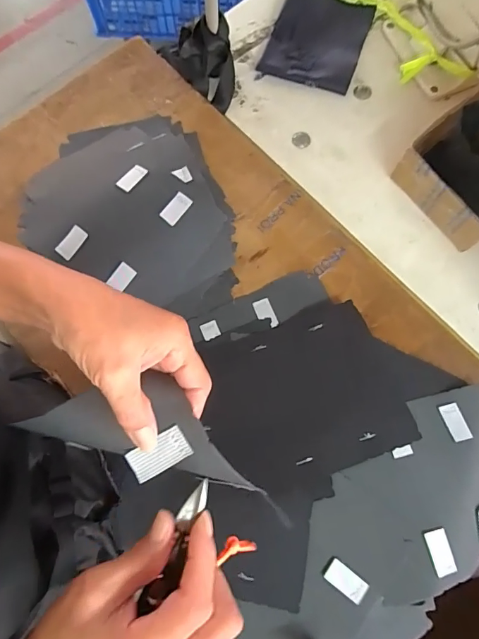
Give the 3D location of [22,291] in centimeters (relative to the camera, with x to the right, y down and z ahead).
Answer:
(-12.5, -1.6, 22.8)

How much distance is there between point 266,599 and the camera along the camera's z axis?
1.266 feet

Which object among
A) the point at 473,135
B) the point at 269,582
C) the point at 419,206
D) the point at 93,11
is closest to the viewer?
the point at 269,582

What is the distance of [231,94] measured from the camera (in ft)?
1.916

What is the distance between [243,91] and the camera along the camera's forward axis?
0.591 meters

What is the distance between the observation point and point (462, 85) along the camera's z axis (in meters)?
0.579

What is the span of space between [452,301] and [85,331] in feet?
1.472

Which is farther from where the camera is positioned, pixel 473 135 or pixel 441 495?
pixel 473 135

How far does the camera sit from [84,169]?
0.513 metres

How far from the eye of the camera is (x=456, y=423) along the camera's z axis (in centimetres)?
43.3

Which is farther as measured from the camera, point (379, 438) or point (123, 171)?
point (123, 171)

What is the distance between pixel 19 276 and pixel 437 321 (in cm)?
44.3

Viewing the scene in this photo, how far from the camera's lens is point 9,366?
1.331ft

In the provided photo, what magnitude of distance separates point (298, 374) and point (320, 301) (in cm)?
9.7

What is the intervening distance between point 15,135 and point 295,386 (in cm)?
52.4

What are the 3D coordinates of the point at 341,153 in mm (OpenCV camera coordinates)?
(134, -222, 562)

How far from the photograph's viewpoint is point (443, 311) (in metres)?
0.504

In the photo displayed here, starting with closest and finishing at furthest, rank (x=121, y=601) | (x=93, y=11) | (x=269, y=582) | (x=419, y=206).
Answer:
1. (x=121, y=601)
2. (x=269, y=582)
3. (x=419, y=206)
4. (x=93, y=11)

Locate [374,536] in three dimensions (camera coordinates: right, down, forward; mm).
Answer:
(125, 205, 392)

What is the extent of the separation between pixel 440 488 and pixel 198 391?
0.985ft

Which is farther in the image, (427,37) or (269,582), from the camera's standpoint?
(427,37)

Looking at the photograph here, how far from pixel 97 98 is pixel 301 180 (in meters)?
0.323

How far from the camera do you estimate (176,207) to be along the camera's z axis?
46.6 centimetres
